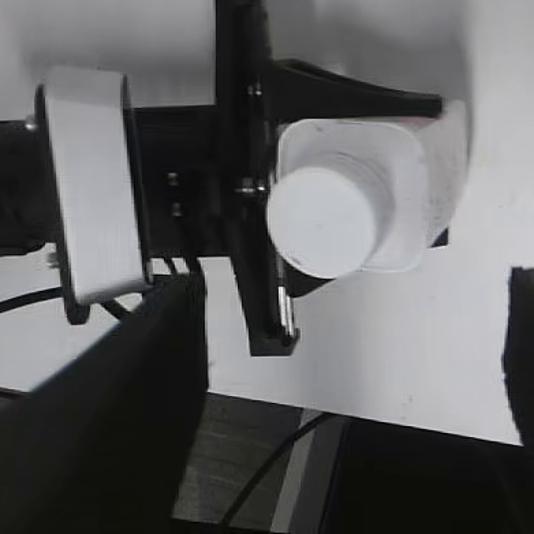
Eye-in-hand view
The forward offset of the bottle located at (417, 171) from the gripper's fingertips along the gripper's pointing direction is 110 mm.
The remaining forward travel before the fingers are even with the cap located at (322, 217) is 88 mm.
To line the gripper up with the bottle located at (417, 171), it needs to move 23 mm to the right.
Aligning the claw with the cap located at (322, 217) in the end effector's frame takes 9 mm to the left and 25 mm down.
